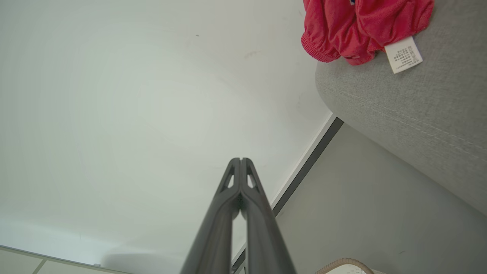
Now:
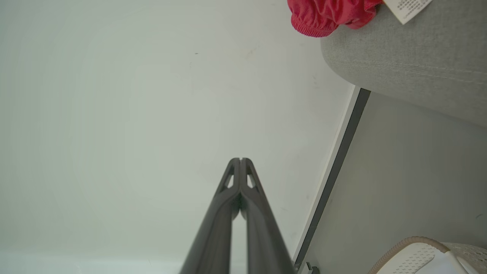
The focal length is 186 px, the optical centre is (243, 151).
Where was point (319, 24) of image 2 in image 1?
[325, 49]
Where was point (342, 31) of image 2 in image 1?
[340, 63]
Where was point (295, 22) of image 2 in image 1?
[305, 40]
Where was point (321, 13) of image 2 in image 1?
[330, 40]
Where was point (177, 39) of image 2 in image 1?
[182, 13]
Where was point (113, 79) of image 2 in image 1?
[98, 29]
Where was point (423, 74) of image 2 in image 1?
[396, 120]
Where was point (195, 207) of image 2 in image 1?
[148, 190]
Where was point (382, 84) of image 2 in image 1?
[359, 119]
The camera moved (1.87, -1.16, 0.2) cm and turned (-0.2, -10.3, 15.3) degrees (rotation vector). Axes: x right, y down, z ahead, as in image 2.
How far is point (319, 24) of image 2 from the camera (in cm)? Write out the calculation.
In image 1: (325, 49)
Lens distortion: small
Corrected for the turn = (325, 49) rotated by (0.2, 10.3, -15.3) degrees = (334, 15)
Shift in x = 334 − 319 = 15 px
Pixels from centre = 334 − 243 = 91 px
Depth = (focal length × move right − pixels from centre × move ahead) ÷ shift = (186 × 1.87 − 91 × 0.2) ÷ 15 = (347.82 − 18.2) ÷ 15 = 329.62 ÷ 15 = 22.0 cm
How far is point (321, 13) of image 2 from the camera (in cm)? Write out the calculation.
In image 1: (330, 40)
Lens distortion: small
Corrected for the turn = (330, 40) rotated by (0.2, 10.3, -15.3) degrees = (337, 3)
Shift in x = 337 − 321 = 16 px
Pixels from centre = 337 − 243 = 94 px
Depth = (focal length × move right − pixels from centre × move ahead) ÷ shift = (186 × 1.87 − 94 × 0.2) ÷ 16 = (347.82 − 18.8) ÷ 16 = 329.02 ÷ 16 = 20.6 cm
